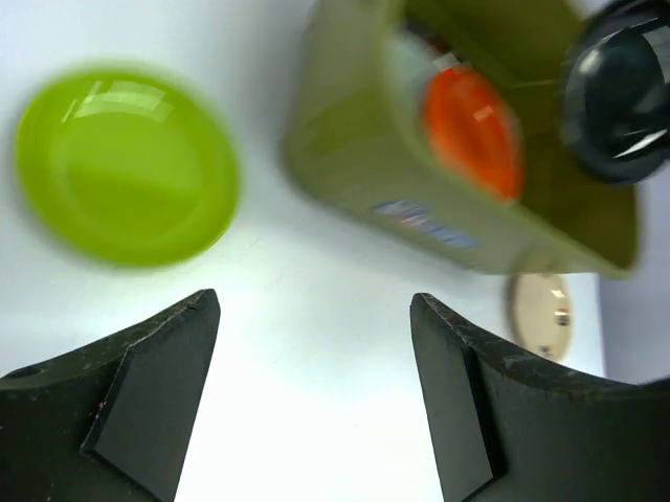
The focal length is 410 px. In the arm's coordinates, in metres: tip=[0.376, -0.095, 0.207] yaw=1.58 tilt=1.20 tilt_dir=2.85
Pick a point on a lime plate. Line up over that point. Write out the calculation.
Lime plate: pixel (127, 167)
Where the gripper would land: (165, 321)
Gap right in the picture ≈ -0.038 m
Gap up in the picture ≈ 0.108 m
Picture right, in the arm's axes = (cos(yaw), sin(yaw)) = (cos(1.58), sin(1.58)) = (-0.009, 1.000)
Picture up, in the arm's axes = (-sin(yaw), cos(yaw)) = (-1.000, -0.009)
Move = gap right × picture right + gap up × picture up = -0.038 × (-0.009, 1.000) + 0.108 × (-1.000, -0.009) = (-0.108, -0.039) m
Goal = tip + move = (0.376, -0.095) + (-0.108, -0.039) = (0.268, -0.134) m
Length of the move = √((-0.108)² + (-0.039)²) = 0.115 m
Lined up before the move (within 0.02 m)? 0.115 ≥ 0.02, so no
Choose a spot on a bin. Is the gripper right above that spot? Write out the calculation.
Bin: pixel (359, 156)
Where the gripper would land: (165, 321)
Gap right in the picture ≈ 0.101 m
Gap up in the picture ≈ 0.121 m
Picture right, in the arm's axes = (cos(yaw), sin(yaw)) = (cos(1.58), sin(1.58)) = (-0.009, 1.000)
Picture up, in the arm's axes = (-sin(yaw), cos(yaw)) = (-1.000, -0.009)
Move = gap right × picture right + gap up × picture up = 0.101 × (-0.009, 1.000) + 0.121 × (-1.000, -0.009) = (-0.122, 0.100) m
Goal = tip + move = (0.376, -0.095) + (-0.122, 0.100) = (0.254, 0.005) m
Length of the move = √((-0.122)² + 0.100²) = 0.158 m
Lined up (within 0.02 m)? 0.158 ≥ 0.02, so no
